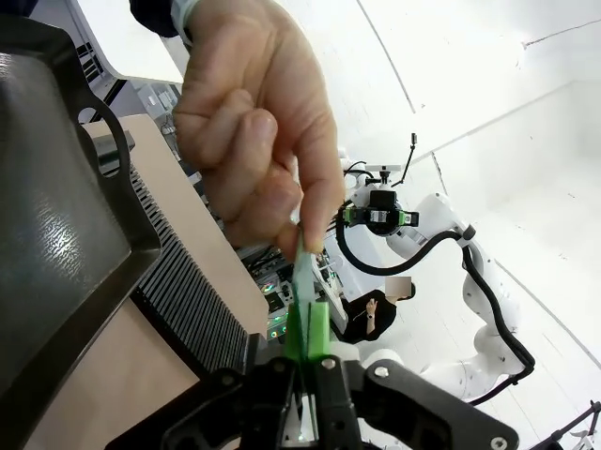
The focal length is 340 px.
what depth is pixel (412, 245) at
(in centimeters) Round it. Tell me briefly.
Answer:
Along the camera's viewing axis, pixel (412, 245) is 75 cm out.
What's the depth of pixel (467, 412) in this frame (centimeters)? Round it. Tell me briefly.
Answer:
Pixel (467, 412) is at a depth of 8 cm.
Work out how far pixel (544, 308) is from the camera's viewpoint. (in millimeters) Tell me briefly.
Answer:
The estimated depth of pixel (544, 308) from the camera is 2886 mm.
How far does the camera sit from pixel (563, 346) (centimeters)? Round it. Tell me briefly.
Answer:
Pixel (563, 346) is at a depth of 243 cm.
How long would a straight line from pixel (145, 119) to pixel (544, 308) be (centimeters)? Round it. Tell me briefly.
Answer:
Measured point to point, pixel (145, 119) and pixel (544, 308) are 382 cm apart.
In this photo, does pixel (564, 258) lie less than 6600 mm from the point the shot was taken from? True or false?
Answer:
true
